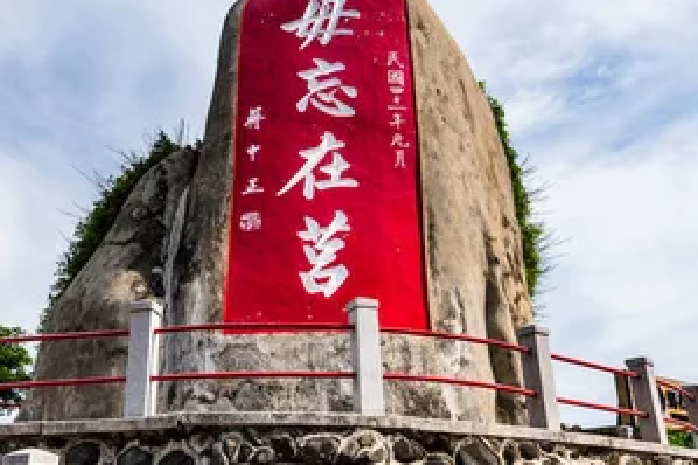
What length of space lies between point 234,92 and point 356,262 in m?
3.64

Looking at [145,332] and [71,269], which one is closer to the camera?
[145,332]

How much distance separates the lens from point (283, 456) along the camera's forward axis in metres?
5.32

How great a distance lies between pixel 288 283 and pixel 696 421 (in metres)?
5.73

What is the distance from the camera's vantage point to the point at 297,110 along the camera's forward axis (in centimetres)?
1019

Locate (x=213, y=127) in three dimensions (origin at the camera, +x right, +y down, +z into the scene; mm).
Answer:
(-2187, -1659, 10553)

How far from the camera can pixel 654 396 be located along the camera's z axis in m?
8.16

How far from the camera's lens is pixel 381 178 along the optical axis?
9723 millimetres

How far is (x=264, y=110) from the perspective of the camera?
10234mm

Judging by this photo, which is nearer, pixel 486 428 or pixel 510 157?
pixel 486 428

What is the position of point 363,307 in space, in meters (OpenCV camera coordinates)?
(0.11, 0.70, 6.17)

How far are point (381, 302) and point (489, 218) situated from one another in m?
3.69

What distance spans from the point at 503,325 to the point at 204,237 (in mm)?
5111

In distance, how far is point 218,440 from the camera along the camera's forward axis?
5.38 m

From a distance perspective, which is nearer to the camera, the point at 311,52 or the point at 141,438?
the point at 141,438

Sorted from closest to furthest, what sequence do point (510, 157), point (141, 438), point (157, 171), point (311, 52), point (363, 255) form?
point (141, 438) < point (363, 255) < point (311, 52) < point (157, 171) < point (510, 157)

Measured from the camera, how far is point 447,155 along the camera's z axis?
1073 cm

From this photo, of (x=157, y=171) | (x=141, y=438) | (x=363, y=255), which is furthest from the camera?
(x=157, y=171)

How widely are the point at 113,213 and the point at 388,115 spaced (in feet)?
25.9

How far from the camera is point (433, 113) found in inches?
425

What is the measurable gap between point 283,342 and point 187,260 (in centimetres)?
205

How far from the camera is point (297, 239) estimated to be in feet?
29.7

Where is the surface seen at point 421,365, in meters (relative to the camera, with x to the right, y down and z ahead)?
(0.94, 1.79, 8.85)
